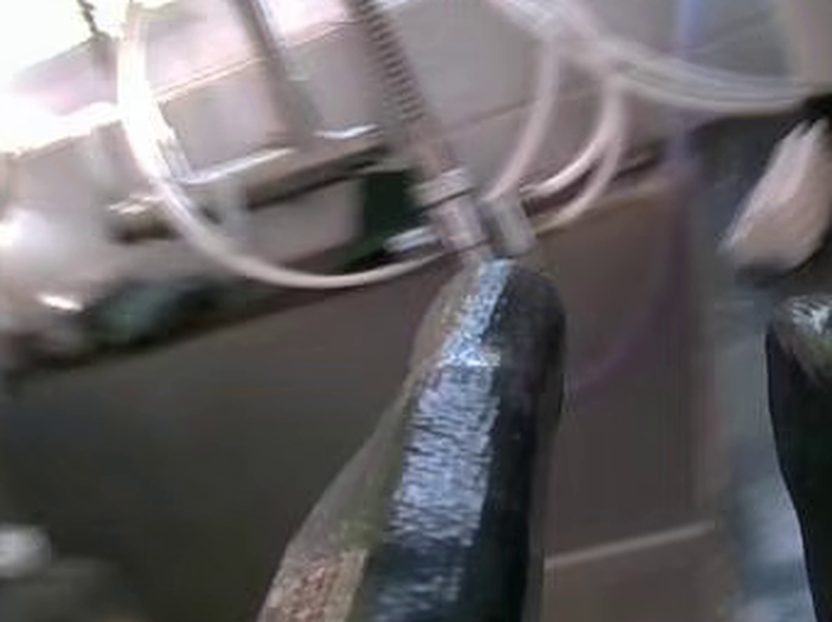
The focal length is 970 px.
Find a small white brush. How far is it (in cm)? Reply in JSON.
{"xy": [784, 218], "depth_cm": 35.4}
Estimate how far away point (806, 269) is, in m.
0.34
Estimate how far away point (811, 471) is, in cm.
8.5
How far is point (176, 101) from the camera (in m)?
0.59
